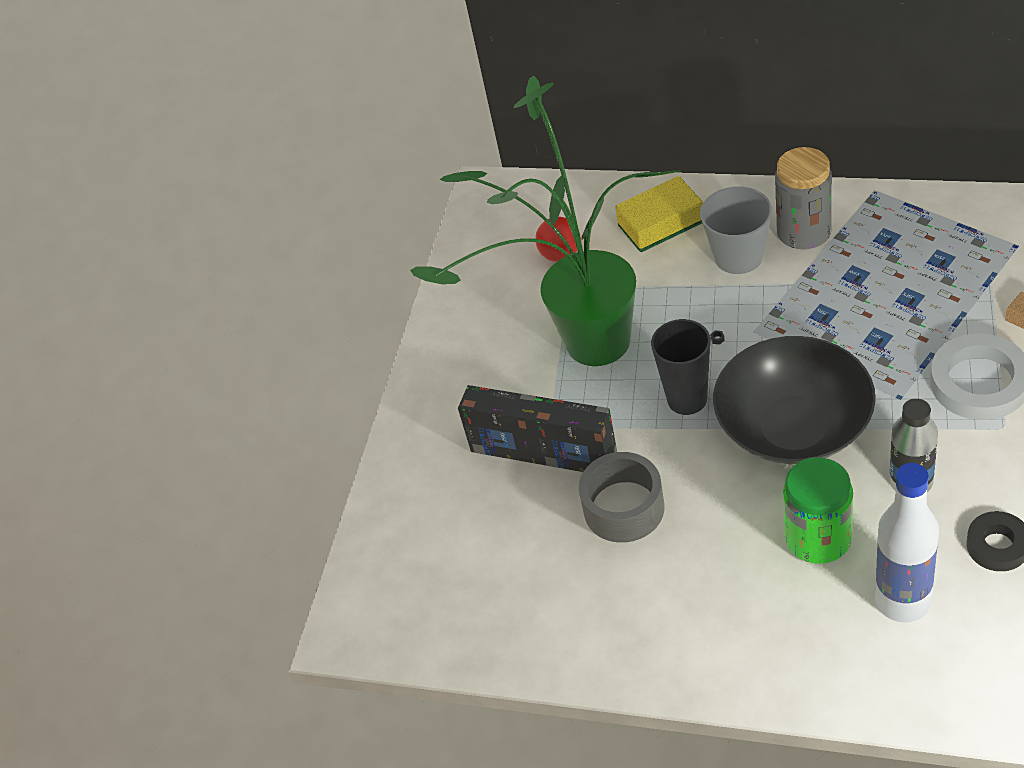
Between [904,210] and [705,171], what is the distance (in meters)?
0.44

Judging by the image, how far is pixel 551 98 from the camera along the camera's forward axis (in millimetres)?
2318

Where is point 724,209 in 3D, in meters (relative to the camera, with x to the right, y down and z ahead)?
(0.280, -0.230, 1.976)

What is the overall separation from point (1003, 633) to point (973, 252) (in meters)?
0.56

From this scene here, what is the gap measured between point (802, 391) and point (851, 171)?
60.6cm

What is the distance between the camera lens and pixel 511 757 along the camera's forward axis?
255.1cm

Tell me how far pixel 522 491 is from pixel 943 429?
0.50 metres

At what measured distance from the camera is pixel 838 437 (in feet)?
5.80

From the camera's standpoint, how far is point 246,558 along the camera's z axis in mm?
2905

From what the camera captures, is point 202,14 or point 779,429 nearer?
point 779,429

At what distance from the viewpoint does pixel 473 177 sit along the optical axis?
1805 millimetres

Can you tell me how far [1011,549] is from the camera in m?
1.63

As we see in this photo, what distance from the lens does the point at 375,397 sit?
3112 millimetres

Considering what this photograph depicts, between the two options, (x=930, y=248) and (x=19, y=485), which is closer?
(x=930, y=248)

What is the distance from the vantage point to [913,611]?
159.9 cm

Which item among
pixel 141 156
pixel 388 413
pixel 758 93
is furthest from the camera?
pixel 141 156

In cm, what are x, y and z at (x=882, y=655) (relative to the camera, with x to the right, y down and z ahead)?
(39.5, 28.9, 159.6)
